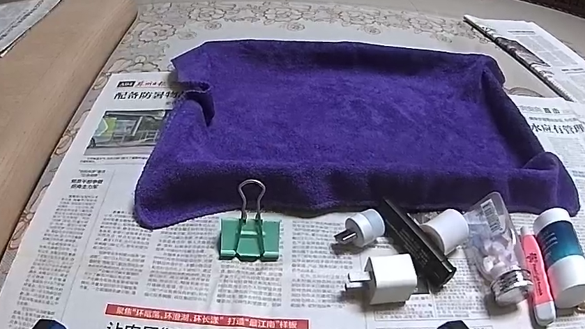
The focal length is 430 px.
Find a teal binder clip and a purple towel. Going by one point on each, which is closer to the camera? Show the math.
Teal binder clip: at (245, 238), depth ≈ 29.2 cm
Purple towel: at (338, 124), depth ≈ 39.0 cm
Comparison: 29.2 < 39.0
Closer: teal binder clip
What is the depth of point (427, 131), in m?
0.385
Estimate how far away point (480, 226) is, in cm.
28.2
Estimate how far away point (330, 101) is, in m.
0.416
